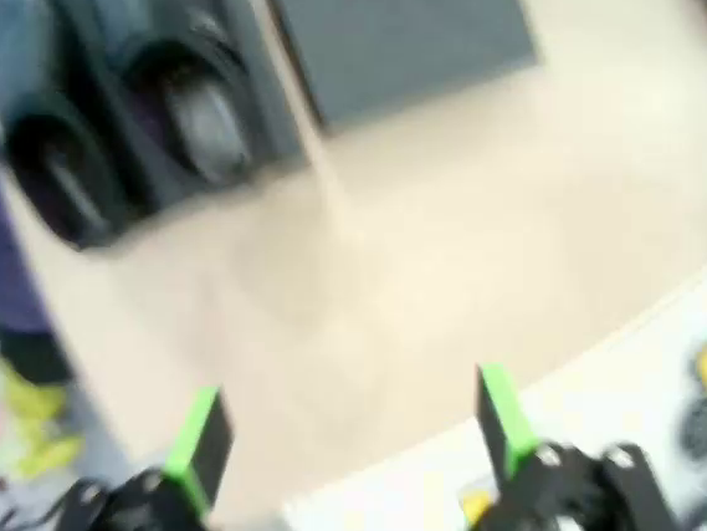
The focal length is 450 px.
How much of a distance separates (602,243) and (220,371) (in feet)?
1.414

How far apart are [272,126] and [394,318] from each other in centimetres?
21.6

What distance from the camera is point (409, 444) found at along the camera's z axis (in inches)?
18.03

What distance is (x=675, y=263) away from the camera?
1.540 feet

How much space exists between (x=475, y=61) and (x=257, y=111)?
18.8 cm

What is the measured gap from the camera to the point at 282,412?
0.437 metres

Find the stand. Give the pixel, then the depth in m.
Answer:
(394, 18), 0.326 m

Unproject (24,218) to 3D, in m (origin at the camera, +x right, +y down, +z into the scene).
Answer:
(-0.345, -0.049, 0.382)

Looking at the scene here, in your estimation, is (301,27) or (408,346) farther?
(408,346)

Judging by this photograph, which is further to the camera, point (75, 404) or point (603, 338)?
point (75, 404)

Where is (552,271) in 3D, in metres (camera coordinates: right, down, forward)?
(0.212, 0.007, 0.450)

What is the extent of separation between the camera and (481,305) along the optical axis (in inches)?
17.52

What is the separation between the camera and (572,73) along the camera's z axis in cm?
42.6

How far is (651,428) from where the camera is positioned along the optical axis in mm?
664

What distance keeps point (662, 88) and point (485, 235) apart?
32.0 cm

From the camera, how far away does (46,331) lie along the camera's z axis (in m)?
0.829

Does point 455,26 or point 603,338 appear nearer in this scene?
point 455,26

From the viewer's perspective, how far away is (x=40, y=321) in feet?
2.606
